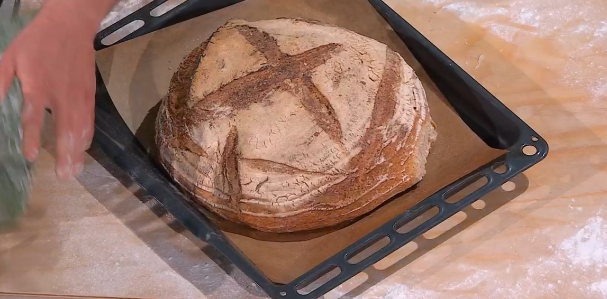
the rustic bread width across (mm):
310
